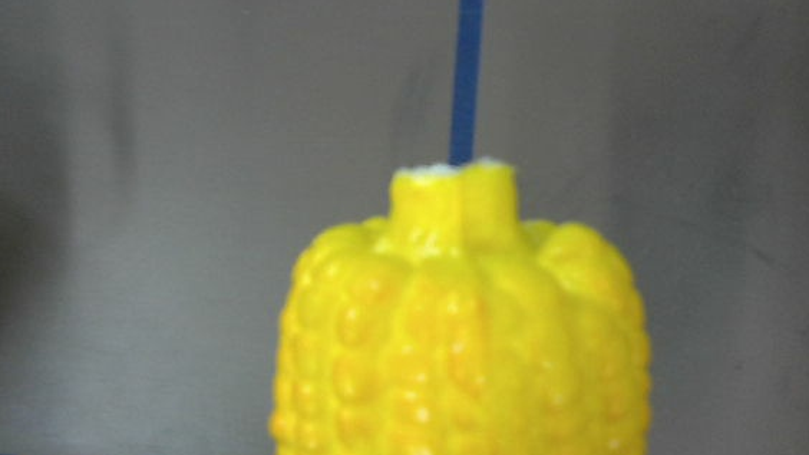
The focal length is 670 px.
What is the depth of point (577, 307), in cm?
9.9
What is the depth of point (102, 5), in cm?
27.3
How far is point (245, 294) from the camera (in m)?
0.285
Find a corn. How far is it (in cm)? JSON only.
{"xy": [459, 421], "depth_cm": 9.1}
